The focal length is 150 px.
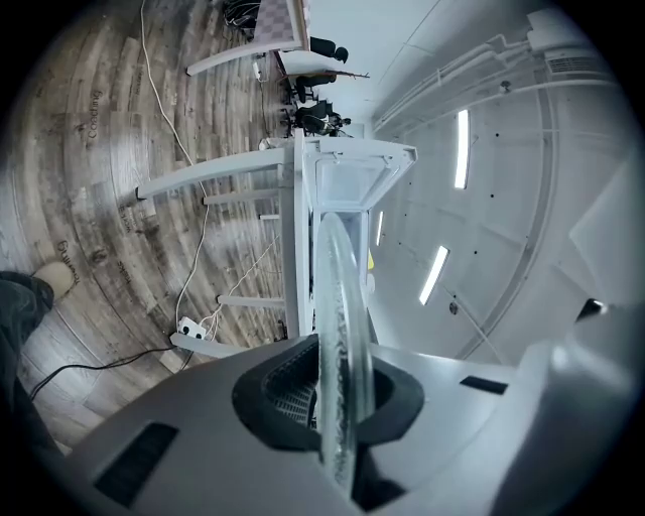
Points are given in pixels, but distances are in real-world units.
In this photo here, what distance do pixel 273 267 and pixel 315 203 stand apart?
1.979 metres

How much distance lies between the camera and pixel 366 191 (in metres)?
0.457

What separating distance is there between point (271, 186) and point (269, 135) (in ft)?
2.628

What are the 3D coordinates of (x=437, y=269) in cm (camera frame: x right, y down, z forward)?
(209.7, 19.1, 240.1)

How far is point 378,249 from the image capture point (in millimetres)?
5071

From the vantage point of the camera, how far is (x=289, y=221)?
422mm

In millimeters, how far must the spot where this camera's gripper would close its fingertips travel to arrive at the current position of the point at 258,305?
1063

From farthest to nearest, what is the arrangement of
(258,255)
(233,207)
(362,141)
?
(258,255)
(233,207)
(362,141)

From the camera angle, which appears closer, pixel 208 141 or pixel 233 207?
pixel 208 141

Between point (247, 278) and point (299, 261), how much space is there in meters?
1.330

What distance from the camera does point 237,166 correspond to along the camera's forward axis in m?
0.375

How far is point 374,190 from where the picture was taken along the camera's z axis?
1.388 ft

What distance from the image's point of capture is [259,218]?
1.787 meters

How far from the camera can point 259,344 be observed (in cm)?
171.0

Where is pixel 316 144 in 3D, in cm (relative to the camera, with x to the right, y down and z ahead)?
(-1.3, -22.9, 26.1)

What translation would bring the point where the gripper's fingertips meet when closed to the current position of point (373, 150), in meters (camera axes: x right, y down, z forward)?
(0.092, -0.272, 0.150)

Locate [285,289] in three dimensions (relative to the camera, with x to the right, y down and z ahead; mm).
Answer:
(-117, 95, 460)

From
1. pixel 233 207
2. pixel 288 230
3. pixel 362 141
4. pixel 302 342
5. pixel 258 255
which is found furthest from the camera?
pixel 258 255

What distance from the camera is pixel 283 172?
1.300 ft

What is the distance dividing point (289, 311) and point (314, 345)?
1.341ft

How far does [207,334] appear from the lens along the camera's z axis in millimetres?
845

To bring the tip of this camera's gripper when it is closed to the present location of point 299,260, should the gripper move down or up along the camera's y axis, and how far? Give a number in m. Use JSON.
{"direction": "up", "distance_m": 0.049}

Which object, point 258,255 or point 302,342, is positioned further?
point 258,255

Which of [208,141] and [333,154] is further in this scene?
[208,141]

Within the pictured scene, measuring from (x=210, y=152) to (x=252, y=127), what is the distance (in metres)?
0.903

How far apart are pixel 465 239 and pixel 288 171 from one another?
134.80 inches

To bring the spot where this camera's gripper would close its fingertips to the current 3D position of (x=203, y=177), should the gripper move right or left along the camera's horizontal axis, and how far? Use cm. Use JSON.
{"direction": "left", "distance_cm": 41.1}
